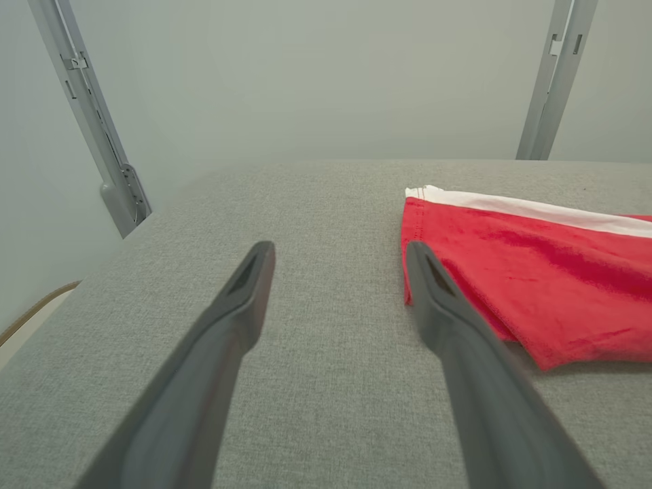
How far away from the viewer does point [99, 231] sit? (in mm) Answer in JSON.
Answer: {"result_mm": 740}
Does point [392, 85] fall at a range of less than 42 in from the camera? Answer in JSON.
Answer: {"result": true}
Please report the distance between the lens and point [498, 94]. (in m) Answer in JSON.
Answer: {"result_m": 0.667}
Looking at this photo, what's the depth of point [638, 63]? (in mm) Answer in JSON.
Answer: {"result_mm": 597}
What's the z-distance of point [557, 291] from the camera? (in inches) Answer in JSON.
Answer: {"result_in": 8.6}
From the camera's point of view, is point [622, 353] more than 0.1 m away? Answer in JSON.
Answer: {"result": true}
